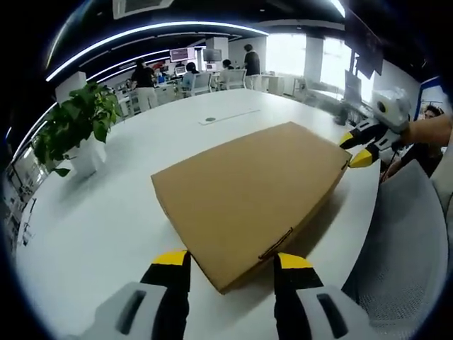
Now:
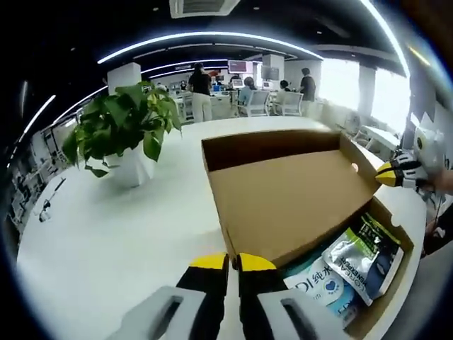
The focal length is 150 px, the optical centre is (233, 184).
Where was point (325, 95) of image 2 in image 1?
[271, 68]
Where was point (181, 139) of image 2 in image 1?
[127, 128]
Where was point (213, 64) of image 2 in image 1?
[156, 56]
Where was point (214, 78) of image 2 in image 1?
[158, 71]
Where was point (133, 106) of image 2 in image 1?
[84, 104]
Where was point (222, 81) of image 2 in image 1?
[167, 71]
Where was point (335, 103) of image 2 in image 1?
[281, 74]
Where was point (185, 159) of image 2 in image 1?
[131, 141]
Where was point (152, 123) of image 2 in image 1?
[99, 116]
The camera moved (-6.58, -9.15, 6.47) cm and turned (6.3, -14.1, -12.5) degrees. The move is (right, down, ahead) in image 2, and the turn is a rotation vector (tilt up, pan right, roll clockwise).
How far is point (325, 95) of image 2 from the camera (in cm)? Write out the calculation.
Match in image 1: (271, 68)
Lens distortion: too large to triangulate
Estimated depth ≈ 350.7 cm
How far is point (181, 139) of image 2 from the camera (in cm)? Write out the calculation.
Match in image 1: (127, 128)
Lens distortion: too large to triangulate
Estimated depth ≈ 65.6 cm
